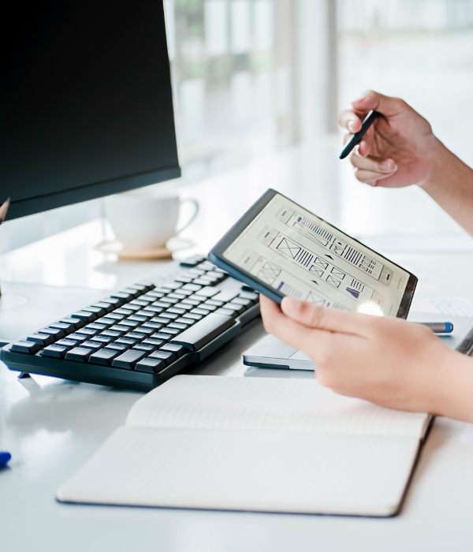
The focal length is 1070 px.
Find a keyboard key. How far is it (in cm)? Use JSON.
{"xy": [204, 331], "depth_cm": 86.5}
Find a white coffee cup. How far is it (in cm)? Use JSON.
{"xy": [145, 218], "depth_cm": 125.5}
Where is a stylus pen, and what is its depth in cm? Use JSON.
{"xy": [359, 133], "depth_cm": 112.0}
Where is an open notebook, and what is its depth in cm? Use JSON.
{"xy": [255, 451], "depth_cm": 69.7}
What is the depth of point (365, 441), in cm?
70.8
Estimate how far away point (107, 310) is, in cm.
89.8
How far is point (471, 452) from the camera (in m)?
0.708
